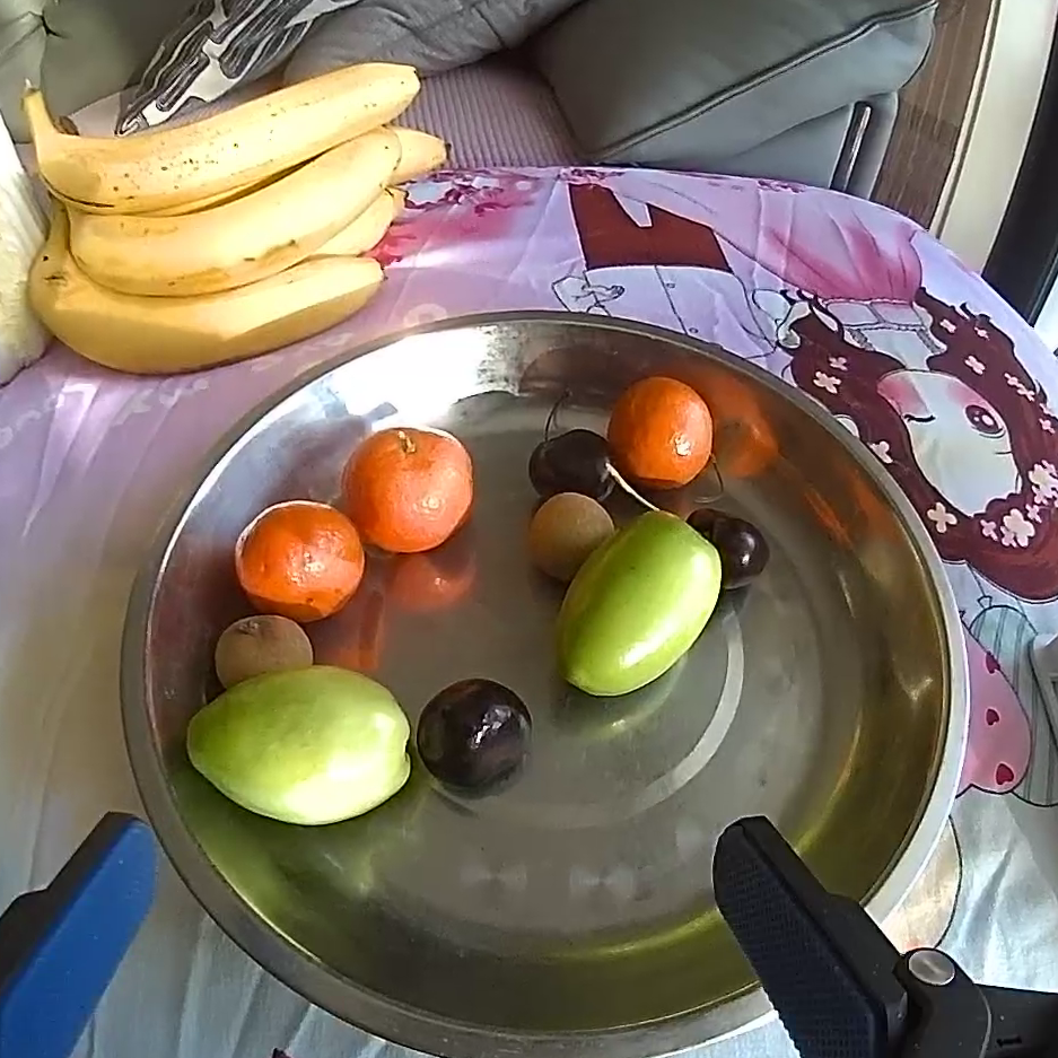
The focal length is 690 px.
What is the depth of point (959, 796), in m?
0.156
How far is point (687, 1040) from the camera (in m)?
0.113
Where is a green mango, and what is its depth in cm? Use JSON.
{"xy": [639, 603], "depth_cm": 16.8}
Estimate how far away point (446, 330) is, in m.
0.234
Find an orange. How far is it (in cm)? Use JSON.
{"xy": [300, 558], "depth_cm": 18.6}
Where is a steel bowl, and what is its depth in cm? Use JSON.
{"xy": [539, 925], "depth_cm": 15.8}
